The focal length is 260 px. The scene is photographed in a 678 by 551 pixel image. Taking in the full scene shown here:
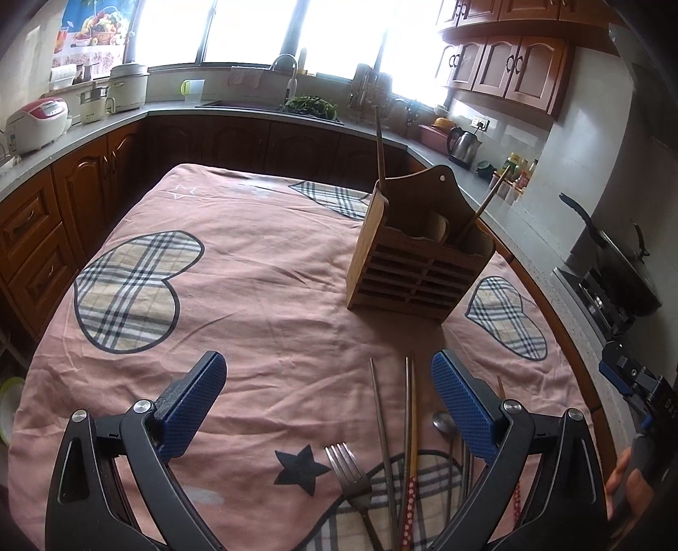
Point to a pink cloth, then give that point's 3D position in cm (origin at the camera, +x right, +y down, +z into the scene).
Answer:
(263,271), at (-7.9, -0.9, 32.4)

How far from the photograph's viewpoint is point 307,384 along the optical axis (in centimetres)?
22.8

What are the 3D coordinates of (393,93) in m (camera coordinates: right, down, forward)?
(0.448, -1.241, 1.395)

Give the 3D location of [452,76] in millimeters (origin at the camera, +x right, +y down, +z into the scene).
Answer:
(800, -1274, 1139)

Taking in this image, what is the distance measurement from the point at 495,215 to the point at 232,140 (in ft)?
3.986

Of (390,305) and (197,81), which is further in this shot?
(197,81)

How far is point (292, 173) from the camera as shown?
130.4cm

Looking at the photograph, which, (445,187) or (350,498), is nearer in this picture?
(350,498)

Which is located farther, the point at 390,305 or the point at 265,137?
the point at 265,137

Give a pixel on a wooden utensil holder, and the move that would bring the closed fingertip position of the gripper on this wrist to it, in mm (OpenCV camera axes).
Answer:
(418,262), offset (99, -52, 139)

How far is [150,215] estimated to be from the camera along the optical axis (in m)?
0.353

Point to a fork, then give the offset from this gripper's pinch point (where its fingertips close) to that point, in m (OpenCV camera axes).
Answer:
(350, 473), offset (0.020, 0.124, 0.039)

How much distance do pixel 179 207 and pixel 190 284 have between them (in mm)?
195

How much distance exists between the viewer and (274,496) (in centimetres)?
14.3

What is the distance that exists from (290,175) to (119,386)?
1.314 metres

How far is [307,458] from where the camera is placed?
6.82 inches

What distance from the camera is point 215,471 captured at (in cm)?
14.5

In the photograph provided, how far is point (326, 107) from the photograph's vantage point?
126.9cm

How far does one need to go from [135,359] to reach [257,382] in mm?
121

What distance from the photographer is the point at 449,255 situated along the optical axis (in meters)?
0.262
